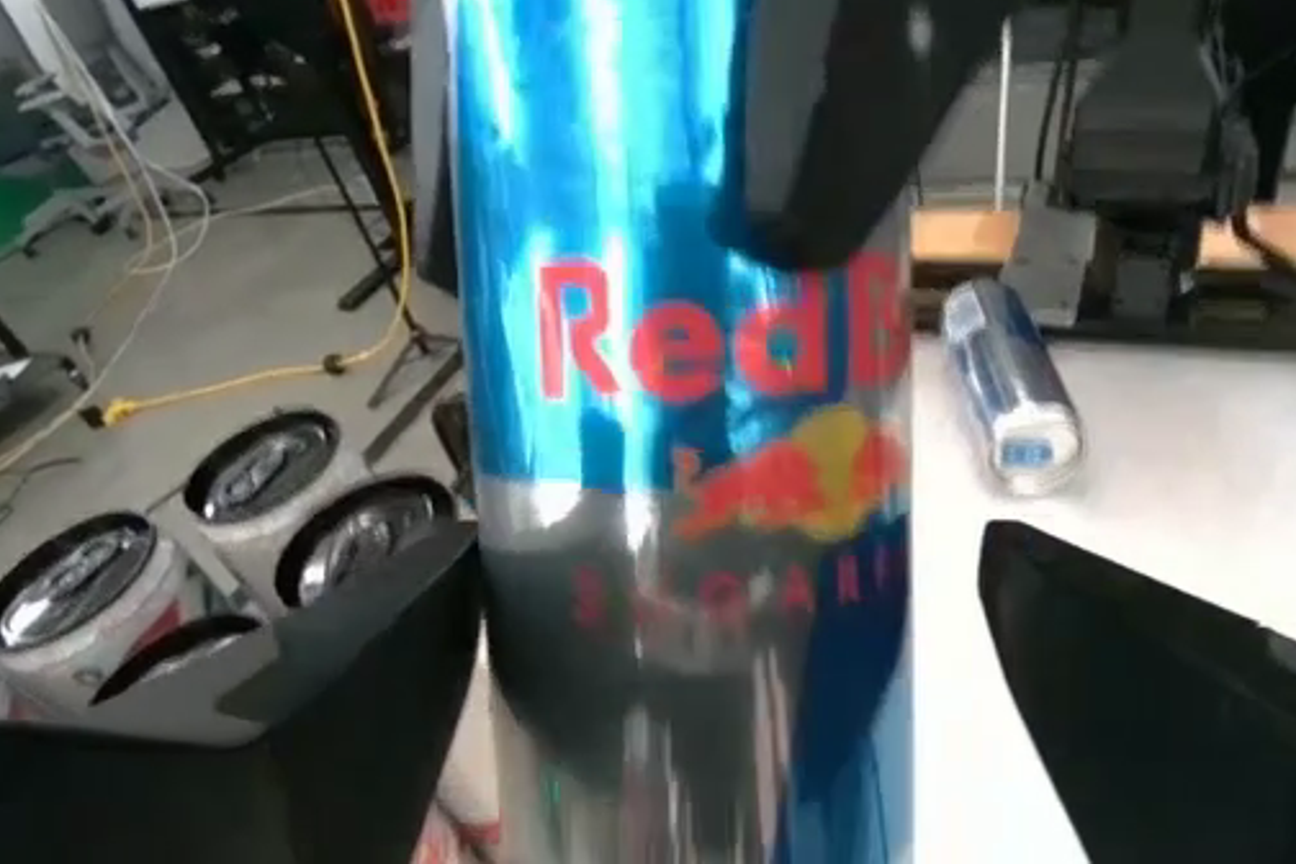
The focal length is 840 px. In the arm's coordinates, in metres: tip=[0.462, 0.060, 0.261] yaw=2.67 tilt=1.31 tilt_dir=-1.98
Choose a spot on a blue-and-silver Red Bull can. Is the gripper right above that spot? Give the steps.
Blue-and-silver Red Bull can: pixel (682, 428)
Going straight down, the gripper lands at: (727, 552)
Offset right in the image ≈ 0.001 m
Offset up in the image ≈ -0.016 m (measured parallel to the ground, though from here the point appears above the landing spot)
Image right, in the arm's axes = (cos(yaw), sin(yaw)) = (cos(2.67), sin(2.67)) = (-0.891, 0.454)
Image up, in the arm's axes = (-sin(yaw), cos(yaw)) = (-0.454, -0.891)
Move = offset right × image right + offset up × image up = 0.001 × (-0.891, 0.454) + (-0.016) × (-0.454, -0.891) = (0.006, 0.015) m
New position = tip + move = (0.462, 0.060) + (0.006, 0.015) = (0.468, 0.075) m
Distance to move = √(0.006² + 0.015²) = 0.016 m
Lined up (within 0.02 m)? 0.016 < 0.02, so yes
